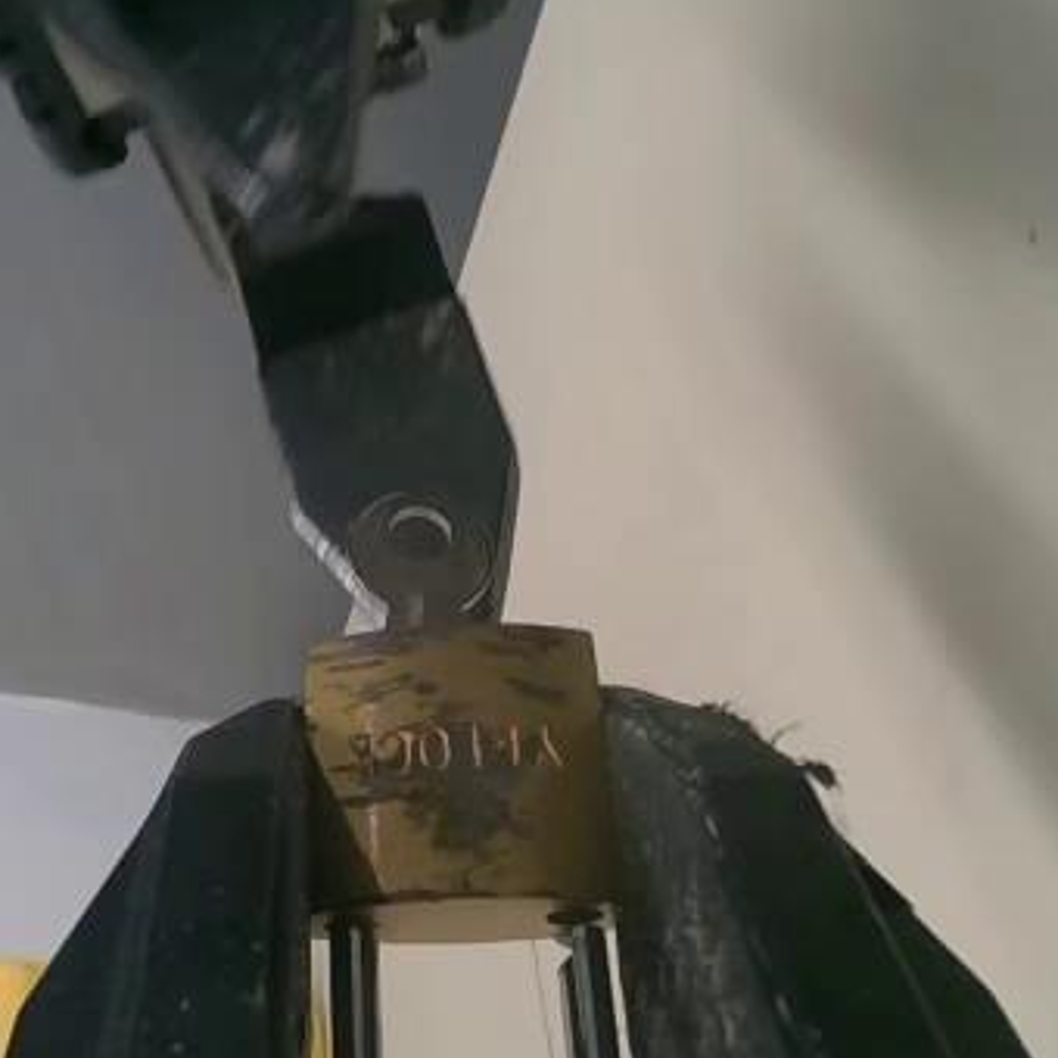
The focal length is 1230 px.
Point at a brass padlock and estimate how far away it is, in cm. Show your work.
Location: (455, 739)
Opposite edges: (330, 787), (604, 778)
Size in pixels = √((604 − 330)² + (787 − 778)²) = 274 px
Actual size ≈ 2.1 cm
Distance = focal length × actual size / size in pixels = 1230 × 2.1 / 274 = 9.4 cm
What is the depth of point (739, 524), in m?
0.287
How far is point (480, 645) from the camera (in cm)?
9.6
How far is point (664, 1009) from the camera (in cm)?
7.9
